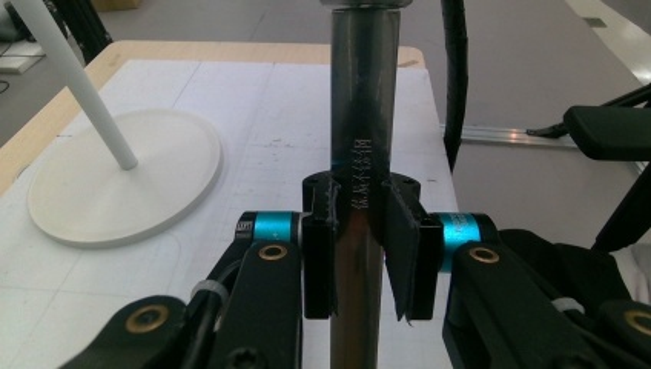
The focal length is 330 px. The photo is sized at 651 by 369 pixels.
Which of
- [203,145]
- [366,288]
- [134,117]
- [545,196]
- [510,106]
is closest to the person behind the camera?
[366,288]

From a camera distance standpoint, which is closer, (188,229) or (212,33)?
(188,229)

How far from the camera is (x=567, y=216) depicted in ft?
3.426

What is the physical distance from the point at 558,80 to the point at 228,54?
1573 mm

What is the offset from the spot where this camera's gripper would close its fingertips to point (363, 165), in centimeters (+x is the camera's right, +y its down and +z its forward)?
(0.1, -1.3, -1.6)

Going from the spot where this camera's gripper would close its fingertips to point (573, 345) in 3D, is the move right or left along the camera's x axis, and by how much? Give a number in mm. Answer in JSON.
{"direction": "right", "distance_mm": 26}

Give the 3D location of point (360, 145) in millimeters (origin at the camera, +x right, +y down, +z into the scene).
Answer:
(10, -11, 97)

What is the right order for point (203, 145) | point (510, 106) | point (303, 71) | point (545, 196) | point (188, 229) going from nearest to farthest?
1. point (188, 229)
2. point (203, 145)
3. point (303, 71)
4. point (545, 196)
5. point (510, 106)

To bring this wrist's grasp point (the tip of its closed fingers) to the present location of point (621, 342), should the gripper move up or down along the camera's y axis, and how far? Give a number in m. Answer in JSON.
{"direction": "down", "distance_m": 0.018}

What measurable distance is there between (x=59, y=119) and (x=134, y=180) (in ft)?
0.710

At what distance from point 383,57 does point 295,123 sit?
36.2 centimetres

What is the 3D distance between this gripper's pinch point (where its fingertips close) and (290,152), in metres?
0.303

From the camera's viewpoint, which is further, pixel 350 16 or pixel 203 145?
pixel 203 145

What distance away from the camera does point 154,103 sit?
1.575ft

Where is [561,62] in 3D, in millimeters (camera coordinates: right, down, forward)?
(1155, -599, 1621)

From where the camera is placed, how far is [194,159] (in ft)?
1.282

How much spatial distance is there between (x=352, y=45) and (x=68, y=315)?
339 mm

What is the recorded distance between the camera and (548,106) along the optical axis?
1.392 m

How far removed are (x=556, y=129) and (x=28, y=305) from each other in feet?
4.910

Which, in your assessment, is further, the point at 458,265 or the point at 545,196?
the point at 545,196

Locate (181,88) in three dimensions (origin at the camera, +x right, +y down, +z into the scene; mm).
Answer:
(-218, -146, 504)

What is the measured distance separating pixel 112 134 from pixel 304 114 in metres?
0.228

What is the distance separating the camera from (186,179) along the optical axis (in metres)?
0.370

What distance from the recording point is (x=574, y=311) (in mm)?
61

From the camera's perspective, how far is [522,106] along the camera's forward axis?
4.580 feet

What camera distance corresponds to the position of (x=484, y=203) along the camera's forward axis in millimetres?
1085

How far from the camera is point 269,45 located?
0.603 m
